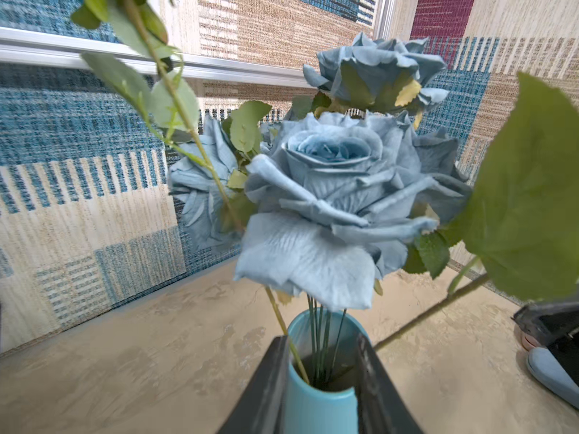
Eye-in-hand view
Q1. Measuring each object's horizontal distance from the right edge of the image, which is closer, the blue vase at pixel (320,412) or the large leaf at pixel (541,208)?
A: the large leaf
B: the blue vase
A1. A

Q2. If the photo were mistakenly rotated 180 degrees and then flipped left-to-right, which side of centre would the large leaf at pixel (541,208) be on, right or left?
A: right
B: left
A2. A

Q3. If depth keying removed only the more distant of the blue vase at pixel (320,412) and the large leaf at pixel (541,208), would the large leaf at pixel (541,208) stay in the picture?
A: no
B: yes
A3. B

